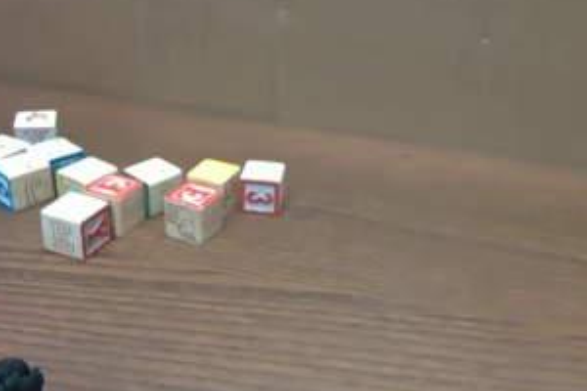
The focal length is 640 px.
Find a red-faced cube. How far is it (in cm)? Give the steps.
Pixel: (120, 188)
Opposite edges: (106, 177), (137, 222)
Apparent size = √((137 - 106)² + (222 - 177)²) = 55 px
Actual size ≈ 3.7 cm
Depth = focal length × actual size / apparent size = 640 × 3.7 / 55 = 43.1 cm
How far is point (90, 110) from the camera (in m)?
0.62
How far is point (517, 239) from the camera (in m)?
0.49
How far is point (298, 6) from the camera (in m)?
0.59
